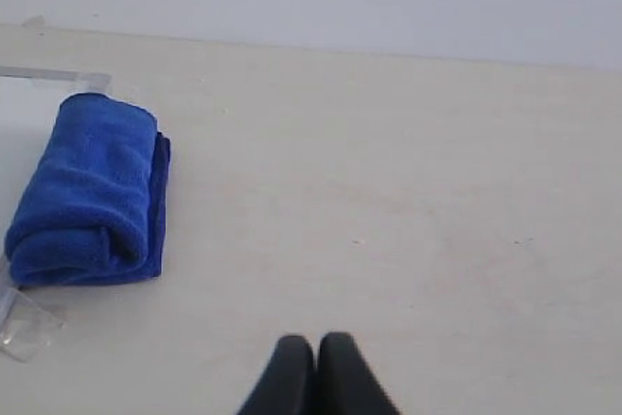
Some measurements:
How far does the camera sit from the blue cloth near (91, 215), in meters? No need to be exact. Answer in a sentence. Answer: In this image, the depth of the blue cloth near (91, 215) is roughly 0.36 m.
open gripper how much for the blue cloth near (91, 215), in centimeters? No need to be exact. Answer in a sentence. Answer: To grasp the blue cloth near (91, 215), the gripper must open about 8 cm.
